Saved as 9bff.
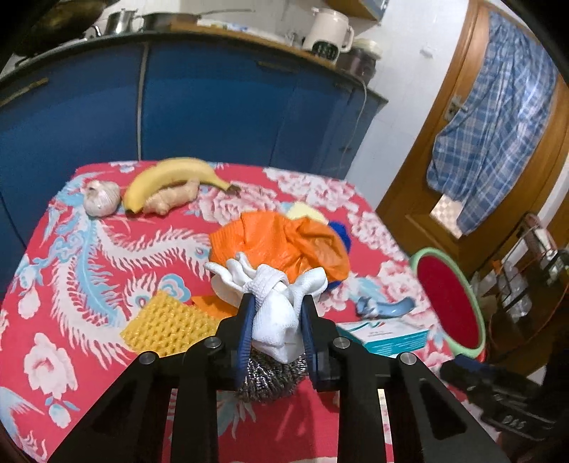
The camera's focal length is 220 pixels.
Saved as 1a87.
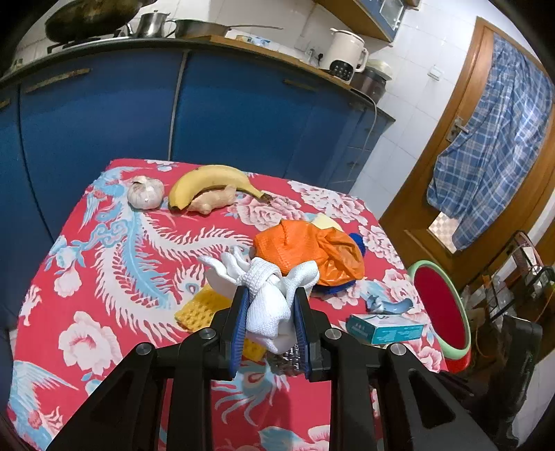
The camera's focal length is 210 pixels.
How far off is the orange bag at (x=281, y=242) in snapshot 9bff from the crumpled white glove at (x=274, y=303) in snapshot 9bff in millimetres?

92

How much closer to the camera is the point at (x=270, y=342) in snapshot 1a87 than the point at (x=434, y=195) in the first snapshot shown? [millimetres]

927

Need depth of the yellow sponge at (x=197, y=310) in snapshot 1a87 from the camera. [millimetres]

173

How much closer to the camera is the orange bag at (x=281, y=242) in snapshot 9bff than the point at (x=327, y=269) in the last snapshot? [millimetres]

33

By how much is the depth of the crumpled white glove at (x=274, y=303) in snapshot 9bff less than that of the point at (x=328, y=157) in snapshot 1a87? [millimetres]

838

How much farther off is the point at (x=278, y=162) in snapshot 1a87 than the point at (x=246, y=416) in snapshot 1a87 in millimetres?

631

